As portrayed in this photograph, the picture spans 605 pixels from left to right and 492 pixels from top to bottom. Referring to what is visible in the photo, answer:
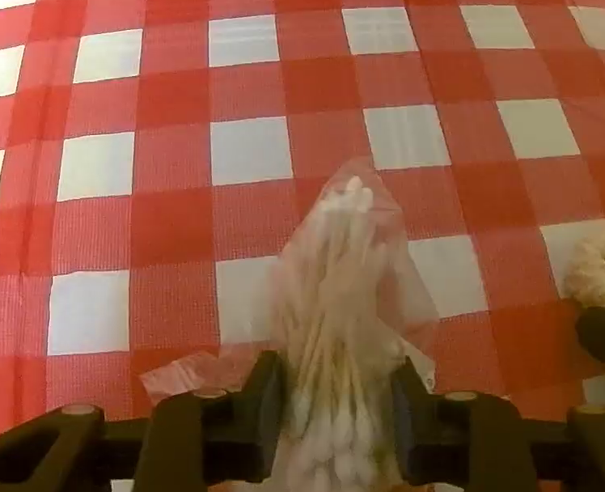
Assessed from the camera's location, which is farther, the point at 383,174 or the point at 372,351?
the point at 383,174

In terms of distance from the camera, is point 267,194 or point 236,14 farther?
point 236,14

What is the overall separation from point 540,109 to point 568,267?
6.8 centimetres

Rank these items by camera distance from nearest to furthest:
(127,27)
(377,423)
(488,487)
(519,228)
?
(488,487) → (377,423) → (519,228) → (127,27)

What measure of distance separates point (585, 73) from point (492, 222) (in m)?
0.089

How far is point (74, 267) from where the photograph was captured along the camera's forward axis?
7.45 inches

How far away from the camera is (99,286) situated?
18.7 cm

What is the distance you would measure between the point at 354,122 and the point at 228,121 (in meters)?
0.046

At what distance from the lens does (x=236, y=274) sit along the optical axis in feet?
0.621

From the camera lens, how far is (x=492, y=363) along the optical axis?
17.7cm

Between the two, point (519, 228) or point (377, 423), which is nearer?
point (377, 423)

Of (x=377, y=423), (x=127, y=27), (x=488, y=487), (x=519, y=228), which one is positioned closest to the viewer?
(x=488, y=487)

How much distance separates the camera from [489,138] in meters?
0.211

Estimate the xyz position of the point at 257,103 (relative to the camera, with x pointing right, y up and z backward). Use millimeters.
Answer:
(-17, 52, -217)

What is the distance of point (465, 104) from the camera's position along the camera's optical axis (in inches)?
8.56

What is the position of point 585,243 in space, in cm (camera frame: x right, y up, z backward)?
(9.1, 0.0, -18.0)

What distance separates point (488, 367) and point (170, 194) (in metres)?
0.118

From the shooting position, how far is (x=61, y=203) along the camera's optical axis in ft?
0.654

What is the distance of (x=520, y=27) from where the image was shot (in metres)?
0.235

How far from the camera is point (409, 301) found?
0.559ft

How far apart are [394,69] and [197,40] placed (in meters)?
0.079

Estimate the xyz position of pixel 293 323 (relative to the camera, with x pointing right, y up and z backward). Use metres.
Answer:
(-0.002, -0.020, -0.154)

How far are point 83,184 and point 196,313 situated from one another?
64mm
